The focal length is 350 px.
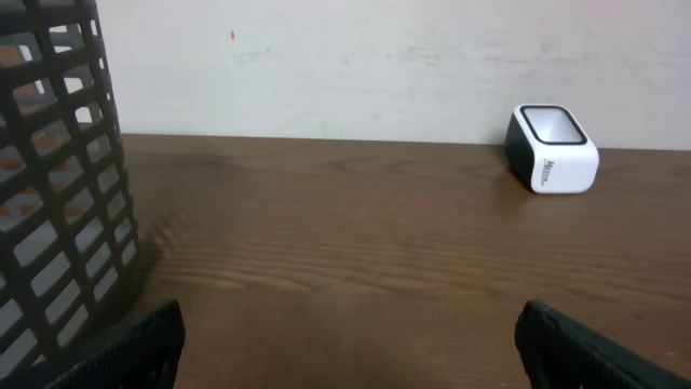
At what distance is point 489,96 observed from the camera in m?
0.567

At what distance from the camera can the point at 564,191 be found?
47.2cm

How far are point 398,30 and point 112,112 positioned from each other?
407mm

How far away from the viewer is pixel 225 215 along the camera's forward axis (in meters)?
0.417

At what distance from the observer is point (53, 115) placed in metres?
0.198

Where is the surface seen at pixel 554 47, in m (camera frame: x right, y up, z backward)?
(0.313, 0.221, -0.523)

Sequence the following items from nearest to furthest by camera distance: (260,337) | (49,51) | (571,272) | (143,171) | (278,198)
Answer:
(49,51), (260,337), (571,272), (278,198), (143,171)

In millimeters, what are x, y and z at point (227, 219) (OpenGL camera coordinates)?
(-140, -31, -411)

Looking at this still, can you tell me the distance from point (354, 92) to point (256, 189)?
0.764 ft

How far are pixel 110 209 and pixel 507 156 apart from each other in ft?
1.674

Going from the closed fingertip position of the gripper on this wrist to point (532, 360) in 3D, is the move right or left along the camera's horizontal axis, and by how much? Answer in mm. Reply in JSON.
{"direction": "right", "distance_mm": 47}

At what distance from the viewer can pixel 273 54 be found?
55.0 centimetres

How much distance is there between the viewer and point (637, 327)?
290 millimetres

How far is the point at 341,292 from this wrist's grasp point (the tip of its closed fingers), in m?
0.231

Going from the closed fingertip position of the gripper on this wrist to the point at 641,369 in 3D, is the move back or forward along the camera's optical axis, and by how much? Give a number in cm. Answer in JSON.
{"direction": "back", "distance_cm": 3.7}

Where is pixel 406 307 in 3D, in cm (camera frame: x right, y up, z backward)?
(5.2, -9.9, -30.6)

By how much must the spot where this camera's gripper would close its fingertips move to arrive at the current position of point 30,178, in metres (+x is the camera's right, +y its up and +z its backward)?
(-0.169, 0.042, -0.092)

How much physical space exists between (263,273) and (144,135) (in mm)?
434

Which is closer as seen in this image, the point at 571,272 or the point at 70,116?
the point at 70,116

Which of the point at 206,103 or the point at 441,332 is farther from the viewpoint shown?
the point at 206,103

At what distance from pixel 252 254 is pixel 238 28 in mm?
367

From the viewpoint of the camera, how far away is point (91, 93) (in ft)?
0.752

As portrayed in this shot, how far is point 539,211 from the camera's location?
0.432 metres

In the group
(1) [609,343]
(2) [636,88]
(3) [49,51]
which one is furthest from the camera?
(2) [636,88]

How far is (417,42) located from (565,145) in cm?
25.4

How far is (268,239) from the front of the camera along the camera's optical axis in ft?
1.250

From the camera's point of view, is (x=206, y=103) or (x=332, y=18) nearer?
(x=332, y=18)
